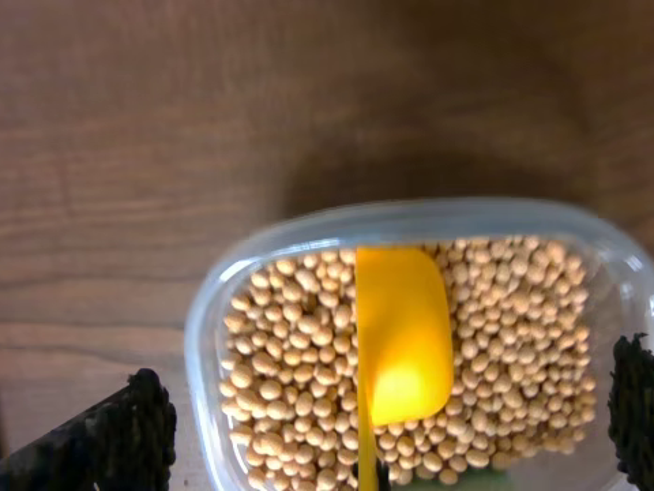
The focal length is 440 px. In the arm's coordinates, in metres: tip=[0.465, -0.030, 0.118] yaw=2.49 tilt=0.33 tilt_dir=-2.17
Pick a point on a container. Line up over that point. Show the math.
Container: pixel (630, 306)
Where the gripper would land: (378, 337)
Gap right in the image ≈ 0.084 m
Gap up in the image ≈ 0.009 m
Image right, in the arm's axes = (cos(yaw), sin(yaw)) = (cos(2.49), sin(2.49)) = (-0.795, 0.606)
Image up, in the arm's axes = (-sin(yaw), cos(yaw)) = (-0.606, -0.795)
Move = gap right × image right + gap up × image up = 0.084 × (-0.795, 0.606) + 0.009 × (-0.606, -0.795) = (-0.072, 0.044) m
New position = tip + move = (0.465, -0.030) + (-0.072, 0.044) = (0.393, 0.014) m
Length of the move = √((-0.072)² + 0.044²) = 0.084 m
Lined up before the move (within 0.02 m)? 0.084 ≥ 0.02, so no
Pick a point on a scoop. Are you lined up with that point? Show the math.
Scoop: pixel (402, 311)
Where the gripper would land: (378, 337)
Gap right in the image ≈ 0.007 m
Gap up in the image ≈ 0.008 m
Image right, in the arm's axes = (cos(yaw), sin(yaw)) = (cos(2.49), sin(2.49)) = (-0.795, 0.606)
Image up, in the arm's axes = (-sin(yaw), cos(yaw)) = (-0.606, -0.795)
Move = gap right × image right + gap up × image up = 0.007 × (-0.795, 0.606) + 0.008 × (-0.606, -0.795) = (-0.010, -0.002) m
New position = tip + move = (0.465, -0.030) + (-0.010, -0.002) = (0.455, -0.032) m
Length of the move = √((-0.010)² + (-0.002)²) = 0.010 m
Lined up (within 0.02 m)? 0.010 < 0.02, so yes
